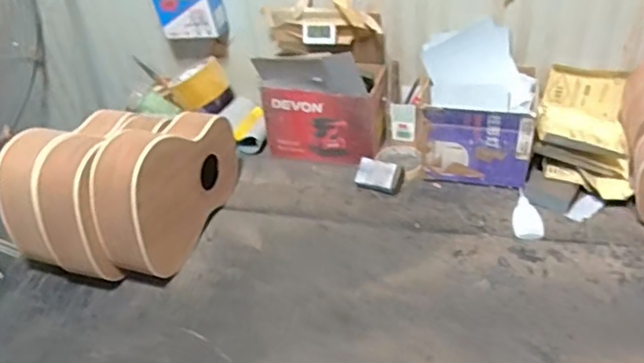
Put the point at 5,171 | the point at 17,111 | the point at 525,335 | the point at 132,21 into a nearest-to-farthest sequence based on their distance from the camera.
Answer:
the point at 525,335, the point at 5,171, the point at 132,21, the point at 17,111

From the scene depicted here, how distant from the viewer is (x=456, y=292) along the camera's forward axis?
771 mm

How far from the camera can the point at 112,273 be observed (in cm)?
82.2

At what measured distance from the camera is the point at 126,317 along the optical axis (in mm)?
795

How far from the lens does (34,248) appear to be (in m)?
0.812

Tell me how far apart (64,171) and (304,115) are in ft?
1.276

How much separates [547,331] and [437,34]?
0.480 m

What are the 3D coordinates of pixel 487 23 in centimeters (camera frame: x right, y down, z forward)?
(25.8, -24.7, 89.7)

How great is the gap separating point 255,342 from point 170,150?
283 millimetres

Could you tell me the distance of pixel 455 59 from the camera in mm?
925

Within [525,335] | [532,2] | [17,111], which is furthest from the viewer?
[17,111]

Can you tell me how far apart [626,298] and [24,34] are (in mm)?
1169

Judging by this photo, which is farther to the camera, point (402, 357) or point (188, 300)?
point (188, 300)

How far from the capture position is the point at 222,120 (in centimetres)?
92.1

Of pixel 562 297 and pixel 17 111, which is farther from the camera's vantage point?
pixel 17 111

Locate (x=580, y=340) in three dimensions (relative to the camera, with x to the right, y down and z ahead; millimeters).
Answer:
(311, 191, 692)

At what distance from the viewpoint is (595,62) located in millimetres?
900

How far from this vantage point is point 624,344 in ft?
2.245

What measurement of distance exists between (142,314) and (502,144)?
0.581 m

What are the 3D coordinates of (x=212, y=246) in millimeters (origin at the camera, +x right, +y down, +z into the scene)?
(-169, 100, 889)

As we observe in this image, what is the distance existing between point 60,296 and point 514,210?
0.688 m

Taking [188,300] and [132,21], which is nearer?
[188,300]

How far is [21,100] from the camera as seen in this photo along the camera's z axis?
123.4 centimetres
